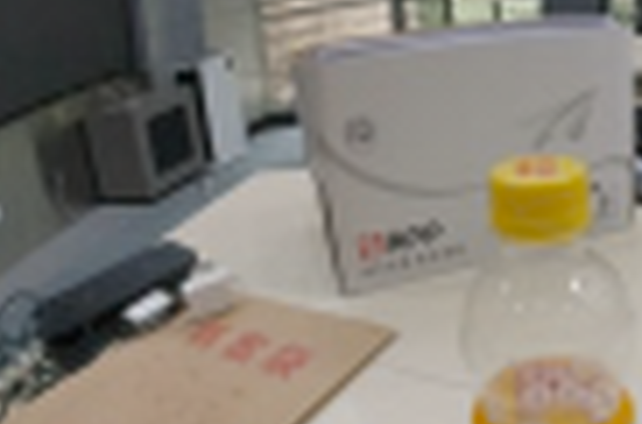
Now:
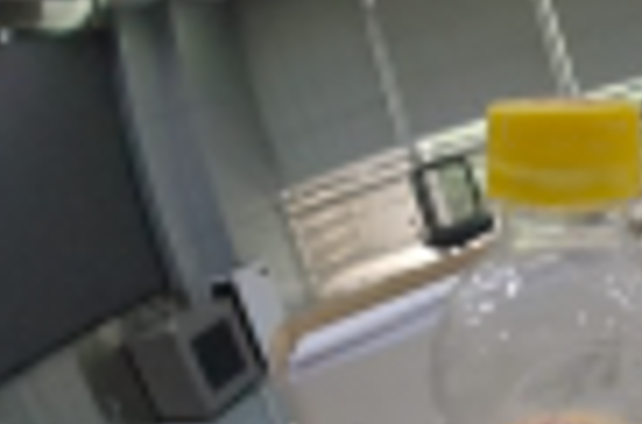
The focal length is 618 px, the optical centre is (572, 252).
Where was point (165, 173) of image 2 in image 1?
out of view
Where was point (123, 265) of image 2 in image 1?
[95, 41]
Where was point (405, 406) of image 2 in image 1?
[407, 108]
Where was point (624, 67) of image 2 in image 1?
out of view
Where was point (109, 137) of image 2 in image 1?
out of view
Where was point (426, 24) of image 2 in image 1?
out of view
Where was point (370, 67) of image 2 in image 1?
out of view
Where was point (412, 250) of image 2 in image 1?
hidden
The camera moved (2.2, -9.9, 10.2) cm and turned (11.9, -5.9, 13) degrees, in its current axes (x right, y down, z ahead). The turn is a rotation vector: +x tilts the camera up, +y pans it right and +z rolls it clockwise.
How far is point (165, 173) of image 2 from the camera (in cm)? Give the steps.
In image 1: out of view, so can't triangulate
Depth by eye ≈ 366.1 cm
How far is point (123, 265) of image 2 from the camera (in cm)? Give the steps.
In image 1: (95, 41)
Lens distortion: too large to triangulate
Depth by eye ≈ 326.2 cm
